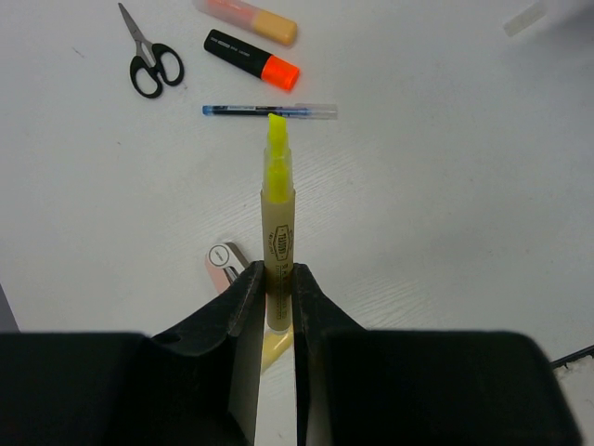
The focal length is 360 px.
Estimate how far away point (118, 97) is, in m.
0.398
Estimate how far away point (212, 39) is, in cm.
37.6
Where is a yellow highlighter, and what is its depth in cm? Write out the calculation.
Location: (277, 194)
Opposite edges: (262, 224), (293, 224)
Size in the image = 293 - 262 = 31 px
Actual size: about 1.0 cm
Distance = focal length * actual size / size in the image = 360 * 1.0 / 31 = 11.6 cm
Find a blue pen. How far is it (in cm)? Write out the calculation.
Location: (302, 111)
Opposite edges: (202, 111), (337, 111)
Size in the image = 337 - 202 = 135 px
Actual size: about 14.2 cm
Distance = focal length * actual size / size in the image = 360 * 14.2 / 135 = 37.9 cm
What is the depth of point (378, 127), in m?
0.370
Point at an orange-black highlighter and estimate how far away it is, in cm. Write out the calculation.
Location: (242, 55)
Opposite edges: (207, 37), (295, 81)
Size in the image = sqrt((295 - 207)^2 + (81 - 37)^2) = 98 px
Actual size: about 10.6 cm
Distance = focal length * actual size / size in the image = 360 * 10.6 / 98 = 38.9 cm
